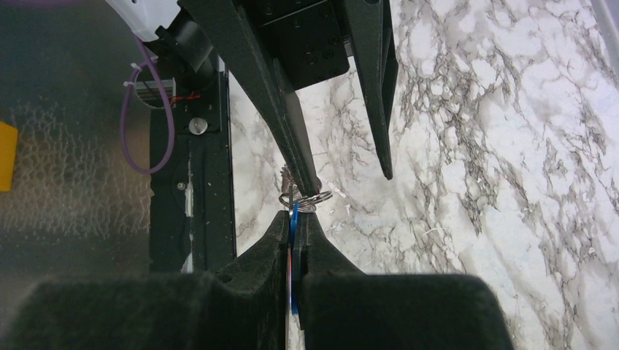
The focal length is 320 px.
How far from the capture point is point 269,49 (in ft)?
0.555

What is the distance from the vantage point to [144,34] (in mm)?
387

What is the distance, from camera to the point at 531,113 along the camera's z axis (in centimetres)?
54.9

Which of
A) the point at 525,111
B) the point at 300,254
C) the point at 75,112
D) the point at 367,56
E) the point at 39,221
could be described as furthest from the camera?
the point at 525,111

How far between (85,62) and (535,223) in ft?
2.601

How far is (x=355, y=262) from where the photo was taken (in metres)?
0.479

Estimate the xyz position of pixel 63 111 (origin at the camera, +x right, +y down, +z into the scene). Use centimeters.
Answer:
(-40.5, -10.7, 51.1)

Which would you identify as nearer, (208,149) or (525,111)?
(208,149)

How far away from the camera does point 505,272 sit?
485 mm

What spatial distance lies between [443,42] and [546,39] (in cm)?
20.0

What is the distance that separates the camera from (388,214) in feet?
1.632

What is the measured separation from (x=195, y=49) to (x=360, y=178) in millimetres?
302

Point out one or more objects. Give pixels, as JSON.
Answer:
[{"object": "rings", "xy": [305, 199]}]

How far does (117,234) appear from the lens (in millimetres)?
470

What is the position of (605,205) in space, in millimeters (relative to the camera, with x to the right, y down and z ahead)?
(485, 48, 516)

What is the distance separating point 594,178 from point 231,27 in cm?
64.8

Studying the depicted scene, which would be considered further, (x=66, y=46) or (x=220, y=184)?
(x=66, y=46)

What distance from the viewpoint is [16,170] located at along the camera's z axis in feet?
1.598
